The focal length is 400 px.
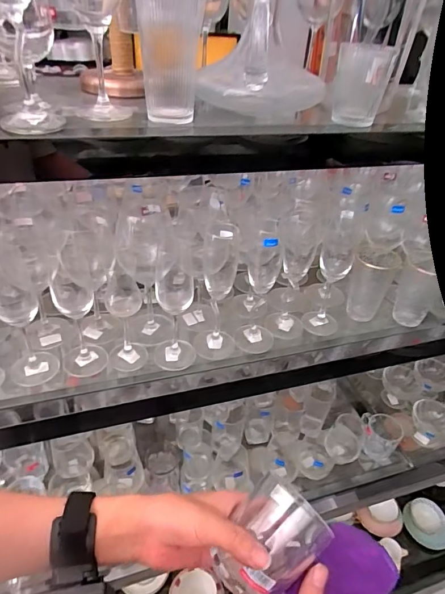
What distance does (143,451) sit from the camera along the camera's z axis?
0.805m

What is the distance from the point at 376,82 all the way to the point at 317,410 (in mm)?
714

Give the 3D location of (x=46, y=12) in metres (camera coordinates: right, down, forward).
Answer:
(-0.228, -0.367, 0.512)

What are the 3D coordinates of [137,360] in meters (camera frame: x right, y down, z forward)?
(-0.137, 0.103, 0.642)

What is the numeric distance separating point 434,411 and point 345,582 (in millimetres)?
785

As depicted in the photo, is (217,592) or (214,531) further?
(217,592)

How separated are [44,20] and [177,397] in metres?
0.551

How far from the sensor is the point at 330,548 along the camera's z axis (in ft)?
1.056

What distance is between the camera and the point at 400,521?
1255 mm

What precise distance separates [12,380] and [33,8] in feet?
1.721

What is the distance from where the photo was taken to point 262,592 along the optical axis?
0.303m

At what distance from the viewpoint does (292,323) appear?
2.412 feet

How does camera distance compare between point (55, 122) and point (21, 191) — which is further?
point (21, 191)

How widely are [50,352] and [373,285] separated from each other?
60.4 cm

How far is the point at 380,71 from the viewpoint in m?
0.539

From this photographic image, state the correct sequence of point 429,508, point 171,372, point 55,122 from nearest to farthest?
point 55,122 < point 171,372 < point 429,508

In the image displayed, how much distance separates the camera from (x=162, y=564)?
13.32 inches

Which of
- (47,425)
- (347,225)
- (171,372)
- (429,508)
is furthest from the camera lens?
(429,508)

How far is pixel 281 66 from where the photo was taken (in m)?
0.541

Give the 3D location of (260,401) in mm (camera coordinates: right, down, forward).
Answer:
(95, 257, 980)

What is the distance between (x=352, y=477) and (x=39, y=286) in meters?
0.760

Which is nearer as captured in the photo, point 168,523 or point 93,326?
point 168,523

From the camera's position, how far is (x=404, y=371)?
1051 mm
